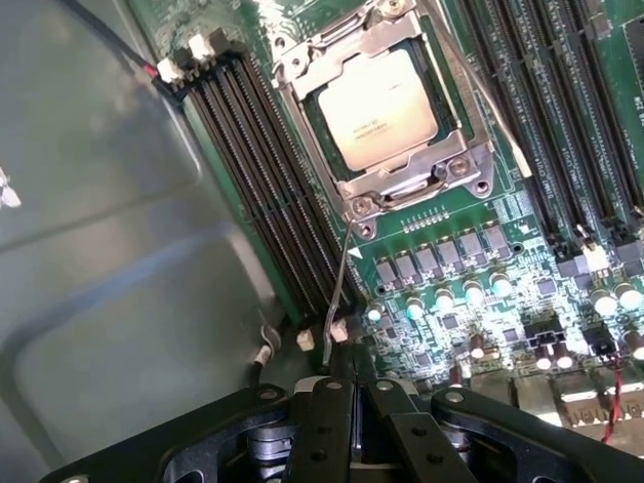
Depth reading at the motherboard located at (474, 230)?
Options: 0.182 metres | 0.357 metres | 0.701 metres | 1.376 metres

0.182 metres

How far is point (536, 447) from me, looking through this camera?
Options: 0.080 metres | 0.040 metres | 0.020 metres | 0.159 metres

0.080 metres

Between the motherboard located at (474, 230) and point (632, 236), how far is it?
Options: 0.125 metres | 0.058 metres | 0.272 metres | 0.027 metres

0.058 metres

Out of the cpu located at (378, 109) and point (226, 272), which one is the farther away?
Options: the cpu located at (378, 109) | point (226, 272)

point (226, 272)

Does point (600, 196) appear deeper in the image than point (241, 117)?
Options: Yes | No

No

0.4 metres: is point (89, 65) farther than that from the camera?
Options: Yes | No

No

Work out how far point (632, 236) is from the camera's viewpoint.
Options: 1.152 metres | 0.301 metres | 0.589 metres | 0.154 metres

0.154 metres

